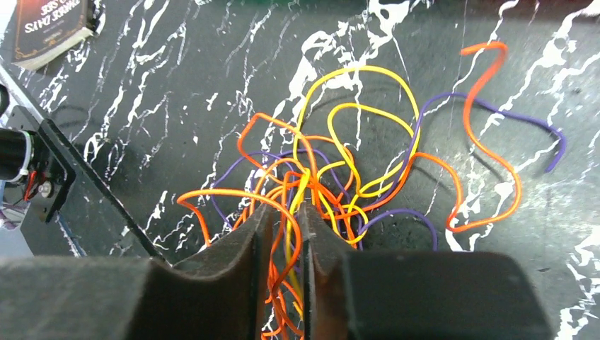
would 0.2m of forward travel leave the gripper short of the book
Answer:
Yes.
how far sideways is the book from the tool tip
No need to be exact. Answer in a sentence.
Answer:
Taken left-right from the claw, the book is located 0.31m left.
